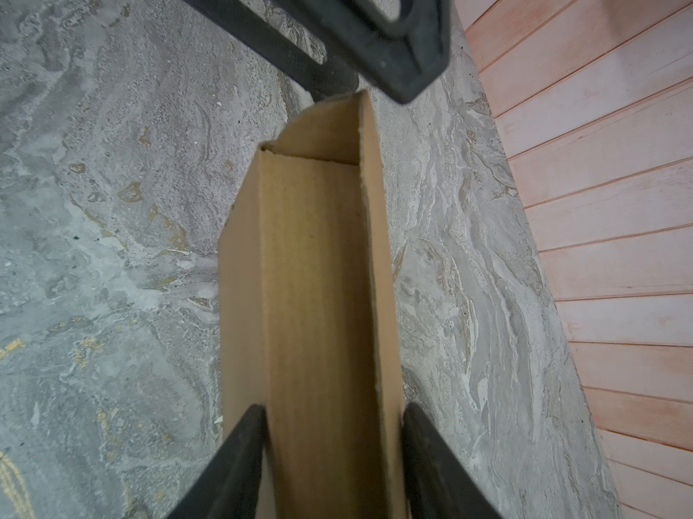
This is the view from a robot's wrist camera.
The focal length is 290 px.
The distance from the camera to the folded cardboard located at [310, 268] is 4.1 in.
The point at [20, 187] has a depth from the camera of 6.9 in.
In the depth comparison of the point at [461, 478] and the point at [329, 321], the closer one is the point at [461, 478].
